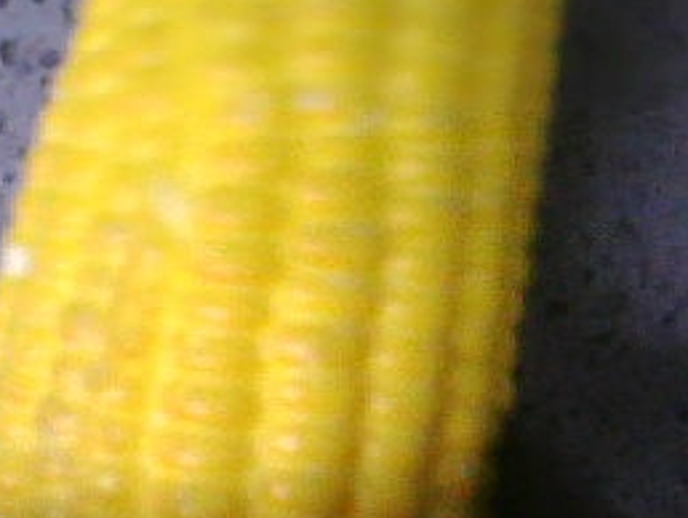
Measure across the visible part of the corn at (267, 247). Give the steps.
Real size ≈ 4.4 cm
Opposite edges: (15, 218), (523, 278)
Apparent size = √((523 − 15)² + (278 − 218)²) = 512 px
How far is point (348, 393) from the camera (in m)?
0.097
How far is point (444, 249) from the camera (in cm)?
10.3
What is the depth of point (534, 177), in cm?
11.3
